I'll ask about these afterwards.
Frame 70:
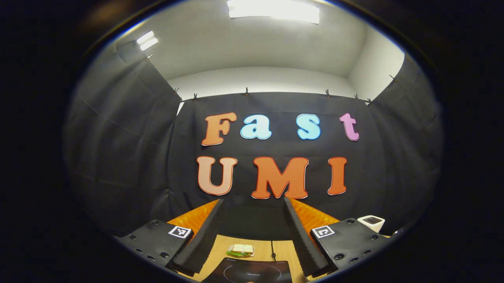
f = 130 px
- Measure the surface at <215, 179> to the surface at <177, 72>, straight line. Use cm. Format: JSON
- {"answer_cm": 360.2}
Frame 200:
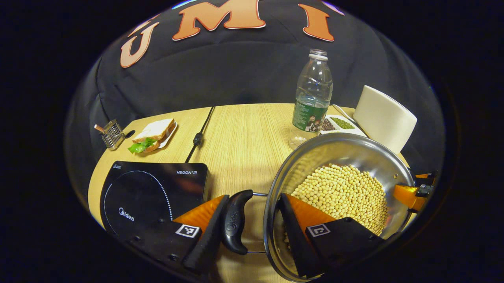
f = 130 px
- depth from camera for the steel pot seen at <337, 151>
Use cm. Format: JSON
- {"answer_cm": 17.8}
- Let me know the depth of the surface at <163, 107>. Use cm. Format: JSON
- {"answer_cm": 46.3}
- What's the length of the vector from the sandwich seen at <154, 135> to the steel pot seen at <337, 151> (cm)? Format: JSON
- {"answer_cm": 39.8}
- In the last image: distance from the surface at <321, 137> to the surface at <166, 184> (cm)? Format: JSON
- {"answer_cm": 23.5}
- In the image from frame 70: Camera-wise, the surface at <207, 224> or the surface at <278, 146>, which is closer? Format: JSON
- {"answer": "surface at <207, 224>"}
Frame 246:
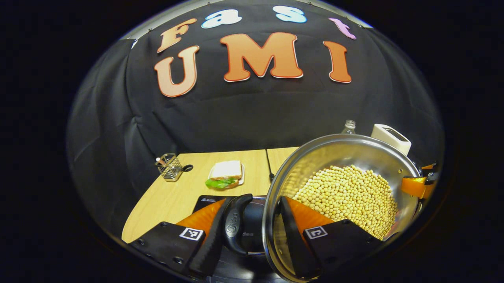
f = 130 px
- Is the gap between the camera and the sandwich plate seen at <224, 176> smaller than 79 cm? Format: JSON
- {"answer": true}
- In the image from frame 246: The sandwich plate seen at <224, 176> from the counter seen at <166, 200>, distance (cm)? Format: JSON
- {"answer_cm": 24.5}
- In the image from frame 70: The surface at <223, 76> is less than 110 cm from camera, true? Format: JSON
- {"answer": false}
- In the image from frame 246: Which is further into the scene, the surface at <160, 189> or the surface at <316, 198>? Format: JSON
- {"answer": "surface at <160, 189>"}
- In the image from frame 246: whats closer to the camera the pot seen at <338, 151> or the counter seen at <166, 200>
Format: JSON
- {"answer": "pot"}
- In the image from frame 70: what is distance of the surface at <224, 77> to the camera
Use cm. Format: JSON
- {"answer_cm": 248.4}
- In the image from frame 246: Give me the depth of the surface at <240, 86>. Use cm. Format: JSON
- {"answer_cm": 48.6}
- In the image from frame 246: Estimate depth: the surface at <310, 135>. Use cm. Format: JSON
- {"answer_cm": 59.7}
